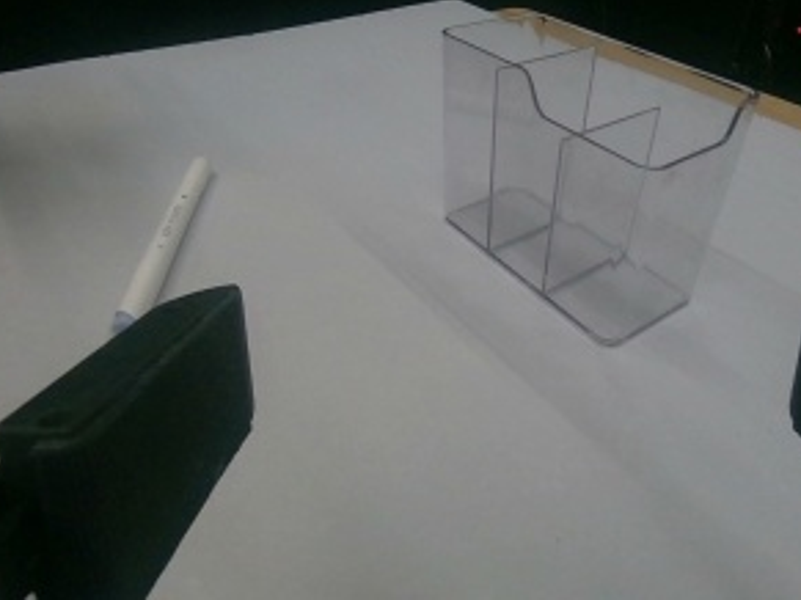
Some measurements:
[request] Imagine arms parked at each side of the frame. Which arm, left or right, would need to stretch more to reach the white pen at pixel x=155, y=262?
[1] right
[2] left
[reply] [1]
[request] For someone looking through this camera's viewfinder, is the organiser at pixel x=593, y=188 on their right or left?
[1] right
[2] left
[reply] [1]
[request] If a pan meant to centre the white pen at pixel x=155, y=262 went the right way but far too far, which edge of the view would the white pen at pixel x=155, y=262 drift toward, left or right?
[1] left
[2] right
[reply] [2]
